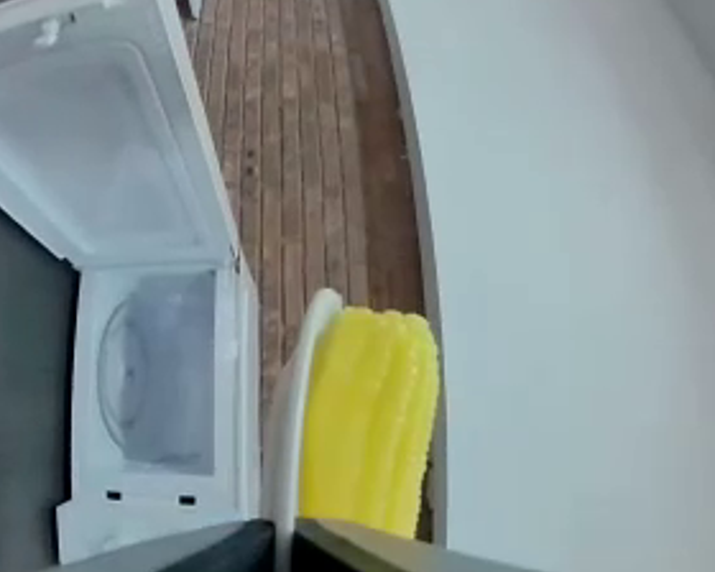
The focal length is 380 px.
Q1. Quick check: how far is the open microwave at (159, 381) from the corn at (374, 422)? A rough figure will do. Reply in plain English.
A1. The estimated distance from the corn at (374, 422) to the open microwave at (159, 381) is 45 cm.

Q2. Depth reading at the corn at (374, 422)? A rough figure will do. Reply in plain English.
A2. The corn at (374, 422) appears at a camera distance of 13 cm.

Q3. Answer this for the image: the spot at pixel (363, 259) closer to the camera than the open microwave at (159, 381)?
A3. No

